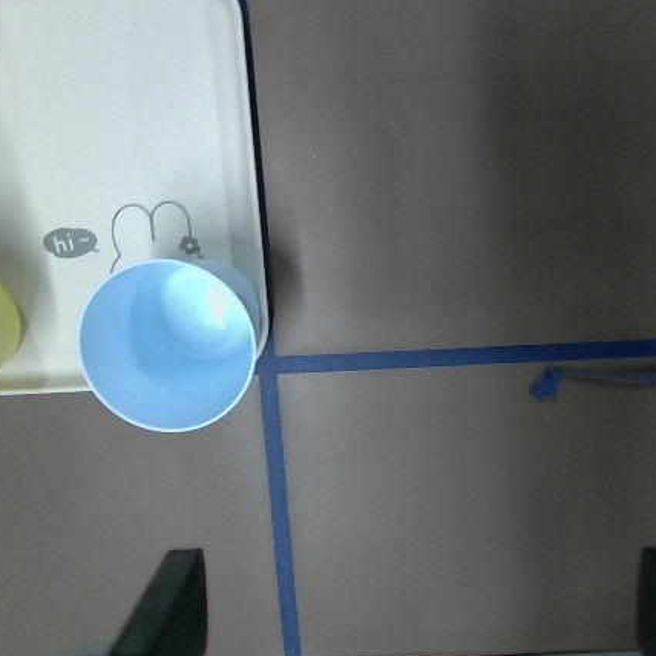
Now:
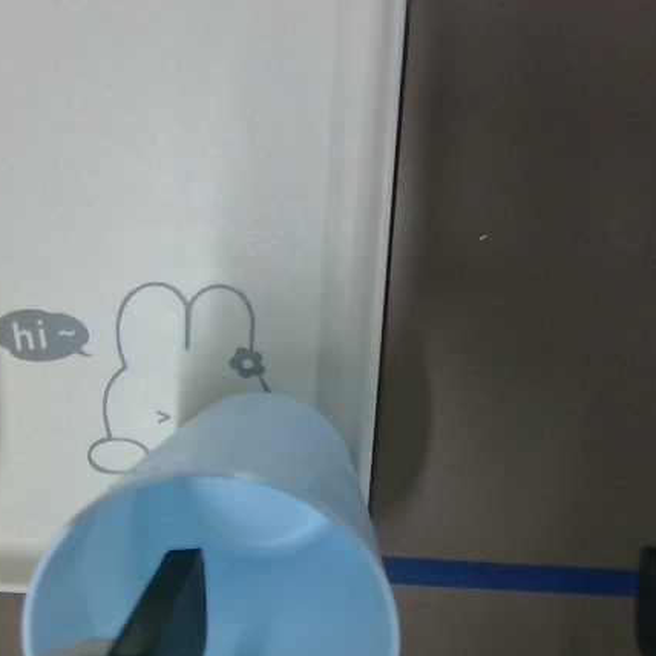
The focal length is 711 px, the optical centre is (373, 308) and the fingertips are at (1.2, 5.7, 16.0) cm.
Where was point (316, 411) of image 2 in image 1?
[233, 268]
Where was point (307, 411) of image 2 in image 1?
[224, 265]
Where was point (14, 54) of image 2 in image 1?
[35, 84]
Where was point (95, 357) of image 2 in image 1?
[102, 252]
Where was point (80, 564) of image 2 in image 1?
[105, 342]
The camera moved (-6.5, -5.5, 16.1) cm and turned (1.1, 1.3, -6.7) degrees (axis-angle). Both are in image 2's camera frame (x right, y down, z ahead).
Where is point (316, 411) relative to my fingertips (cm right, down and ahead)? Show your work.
Match in image 1: (233, 268)
Lens distortion: small
With the camera's turn undone = (233, 268) rotated by (-1.1, -1.3, 6.7) degrees = (221, 264)
Disparity in y = 264 - 411 = -147 px
Pixels from centre = 264 - 308 = -44 px
Depth = (focal length × move down - pixels from centre × move ahead) / disparity = (711 × (-5.5) - (-44) × 16.1) / (-147) = (-3910.5 - (-708.4)) / (-147) = -3202.1 / (-147) = 21.8 cm
Right of the camera = (x - centre x) × depth / focal length = (316 - 373) × 21.8 / 711 = -1.7 cm
Down from the camera = (y - centre y) × depth / focal length = (411 - 308) × 21.8 / 711 = 3.2 cm
Offset = (right, down, depth) - fingertips = (-1.7, 3.2, 21.8) - (1.2, 5.7, 16.0) = (-2.9, -2.5, 5.8) cm
If I closed now, would that point be between the fingertips? no
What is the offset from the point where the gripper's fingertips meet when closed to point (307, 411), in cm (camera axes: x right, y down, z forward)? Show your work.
Match in image 1: (224, 265)
Lens distortion: small
With the camera's turn undone = (224, 265) rotated by (-1.1, -1.3, 6.7) degrees = (213, 260)
Disparity in y = 260 - 411 = -151 px
Pixels from centre = 260 - 308 = -48 px
Depth = (focal length × move down - pixels from centre × move ahead) / disparity = (711 × (-5.5) - (-48) × 16.1) / (-151) = (-3910.5 - (-772.8)) / (-151) = -3137.7 / (-151) = 20.8 cm
Right of the camera = (x - centre x) × depth / focal length = (307 - 373) × 20.8 / 711 = -1.9 cm
Down from the camera = (y - centre y) × depth / focal length = (411 - 308) × 20.8 / 711 = 3.0 cm
Offset = (right, down, depth) - fingertips = (-1.9, 3.0, 20.8) - (1.2, 5.7, 16.0) = (-3.1, -2.7, 4.8) cm
If I closed now, would that point be between the fingertips? no
